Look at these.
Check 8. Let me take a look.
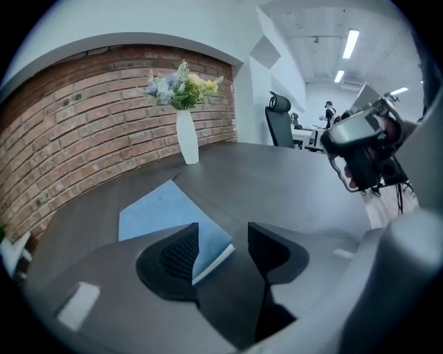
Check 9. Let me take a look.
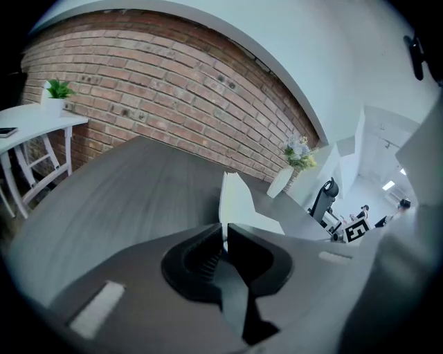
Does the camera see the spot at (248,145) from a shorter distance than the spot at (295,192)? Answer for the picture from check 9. yes
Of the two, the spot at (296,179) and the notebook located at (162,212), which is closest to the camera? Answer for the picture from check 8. The notebook located at (162,212) is nearer.
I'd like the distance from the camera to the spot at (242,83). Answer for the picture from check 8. Close to 0.689 m.
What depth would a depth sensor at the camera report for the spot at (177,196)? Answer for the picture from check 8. Roughly 0.192 m.
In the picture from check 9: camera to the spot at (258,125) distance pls 0.612 m.
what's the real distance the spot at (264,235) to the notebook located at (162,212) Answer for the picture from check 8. It comes to 0.168 m.
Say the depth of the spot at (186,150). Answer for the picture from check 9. It's roughly 0.559 m from the lens.
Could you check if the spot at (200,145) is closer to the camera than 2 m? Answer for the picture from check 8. yes
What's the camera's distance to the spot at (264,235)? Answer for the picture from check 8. Roughly 0.065 m.
